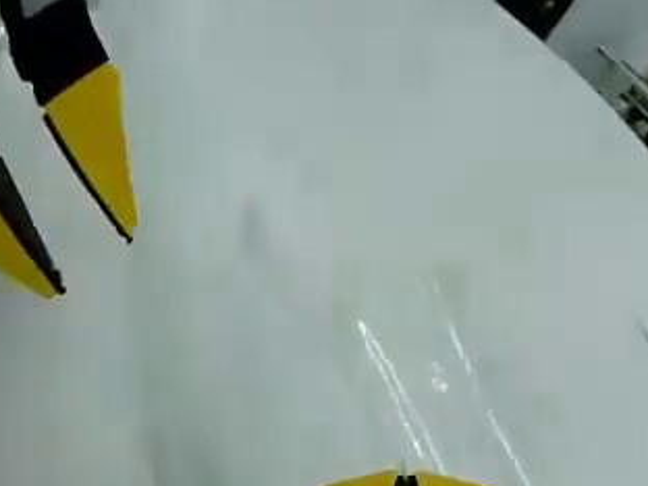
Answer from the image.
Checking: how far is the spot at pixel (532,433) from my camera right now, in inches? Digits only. 9.5
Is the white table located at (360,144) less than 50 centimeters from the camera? Yes
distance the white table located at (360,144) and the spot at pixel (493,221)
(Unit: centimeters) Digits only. 13.7
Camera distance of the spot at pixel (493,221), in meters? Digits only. 0.370
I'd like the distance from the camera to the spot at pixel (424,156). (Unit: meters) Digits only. 0.397
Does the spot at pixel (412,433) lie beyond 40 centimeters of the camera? No
